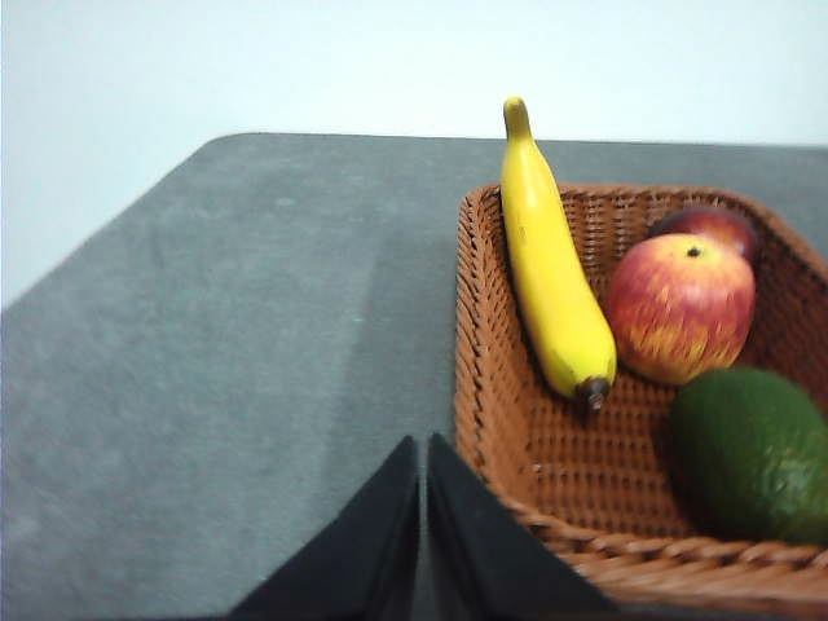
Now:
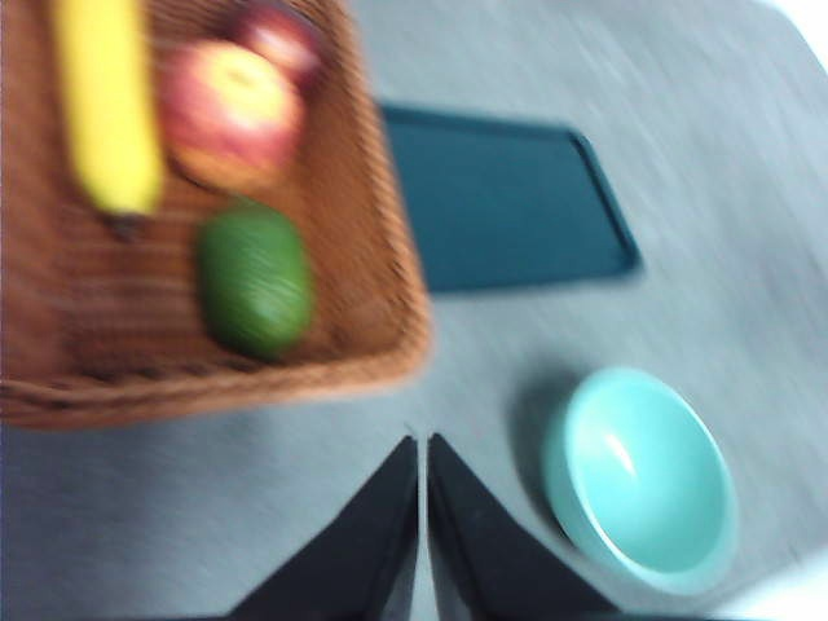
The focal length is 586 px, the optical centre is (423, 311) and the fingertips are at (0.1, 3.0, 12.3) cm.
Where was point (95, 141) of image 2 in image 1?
[557, 326]
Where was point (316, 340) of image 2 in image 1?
out of view
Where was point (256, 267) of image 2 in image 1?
[771, 419]
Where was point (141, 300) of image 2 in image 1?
[608, 489]
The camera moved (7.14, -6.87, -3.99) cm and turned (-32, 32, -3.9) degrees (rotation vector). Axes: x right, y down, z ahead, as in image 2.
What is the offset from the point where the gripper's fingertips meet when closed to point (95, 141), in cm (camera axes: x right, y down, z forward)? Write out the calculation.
Same point in image 1: (557, 326)
Lens distortion: small
With the camera's turn undone = (557, 326) rotated by (32, -32, 3.9) degrees = (216, -52)
Parallax in y = -52 − 141 = -193 px
Pixels from centre = -52 − 311 = -363 px
Depth = (focal length × move down − pixels from centre × move ahead) ÷ parallax = (586 × (-6.87) − (-363) × (-3.99)) ÷ (-193) = (-4025.82 − 1448.37) ÷ (-193) = -5474.19 ÷ (-193) = 28.4 cm
Right of the camera = (x − centre x) × depth ÷ focal length = (95 − 423) × 28.4 ÷ 586 = -15.9 cm
Down from the camera = (y − centre y) × depth ÷ focal length = (141 − 311) × 28.4 ÷ 586 = -8.2 cm
Offset = (right, down, depth) − fingertips = (-15.9, -8.2, 28.4) − (0.1, 3.0, 12.3) = (-16.0, -11.2, 16.1) cm
Between the fingers? no
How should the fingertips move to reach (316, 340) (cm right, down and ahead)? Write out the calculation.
Same point in image 1: out of view, so can't triangulate
Estimated depth ≈ 33.5 cm
Right of the camera = (x − centre x) × depth ÷ focal length = (316 − 423) × 33.5 ÷ 586 = -6.1 cm
Down from the camera = (y − centre y) × depth ÷ focal length = (340 − 311) × 33.5 ÷ 586 = 1.7 cm
Offset = (right, down, depth) − fingertips = (-6.1, 1.7, 33.5) − (0.1, 3.0, 12.3) = (-6.2, -1.3, 21.2) cm
Between the fingers? no
